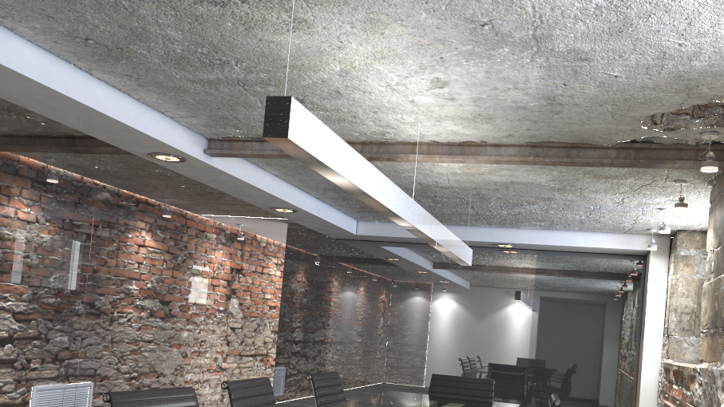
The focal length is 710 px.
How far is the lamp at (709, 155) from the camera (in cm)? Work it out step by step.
Endpoints: (708, 130), (708, 173)
Real size ~ 19.4 cm
Size in the image = 173 - 130 = 43 px
Depth = focal length * real size / size in the image = 710 * 19.4 / 43 = 320.3 cm
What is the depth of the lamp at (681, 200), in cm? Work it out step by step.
Endpoints: (681, 179), (681, 211)
Real size ~ 18.7 cm
Size in the image = 211 - 179 = 32 px
Depth = focal length * real size / size in the image = 710 * 18.7 / 32 = 414.9 cm
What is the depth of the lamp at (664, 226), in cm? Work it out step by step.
Endpoints: (662, 207), (664, 234)
Real size ~ 19.3 cm
Size in the image = sqrt((664 - 662)**2 + (234 - 207)**2) = 27 px
Depth = focal length * real size / size in the image = 710 * 19.3 / 27 = 507.5 cm
